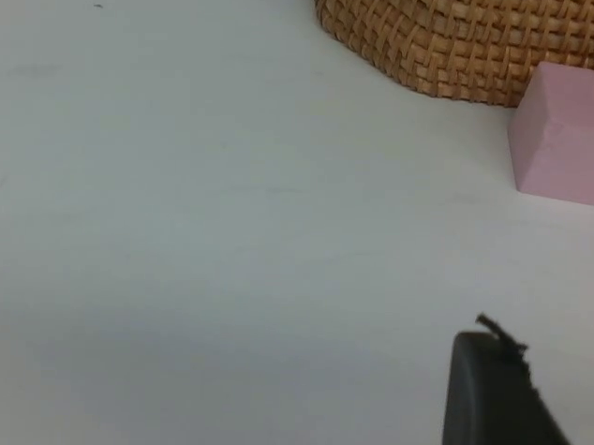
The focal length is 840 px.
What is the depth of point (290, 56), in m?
0.349
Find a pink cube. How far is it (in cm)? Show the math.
Position in the image: (576, 128)
Edges: (568, 199), (590, 70)
Size in pixels = sqrt((590 - 568)^2 + (199 - 70)^2) = 131 px
Actual size ≈ 4.7 cm
Depth = focal length * actual size / size in pixels = 840 * 4.7 / 131 = 30.1 cm
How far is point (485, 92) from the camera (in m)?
0.333
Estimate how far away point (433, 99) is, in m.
0.340
